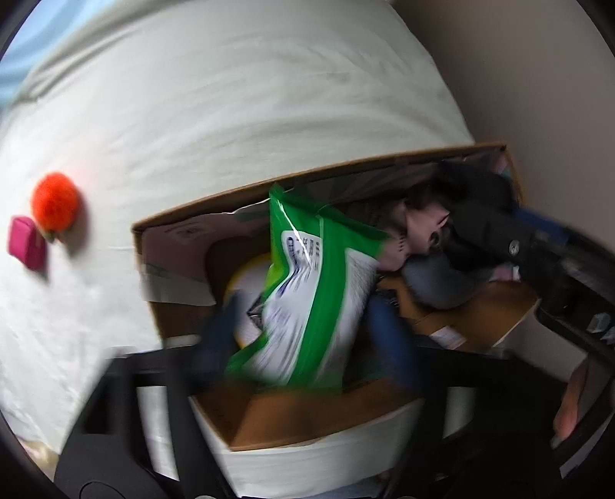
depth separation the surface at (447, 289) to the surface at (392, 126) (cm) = 8.1
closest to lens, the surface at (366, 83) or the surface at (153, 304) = surface at (153, 304)
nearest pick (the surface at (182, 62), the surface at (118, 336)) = surface at (118, 336)
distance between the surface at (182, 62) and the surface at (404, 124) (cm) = 31.5
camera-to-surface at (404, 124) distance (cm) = 25.8
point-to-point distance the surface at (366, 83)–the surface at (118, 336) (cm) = 43.7
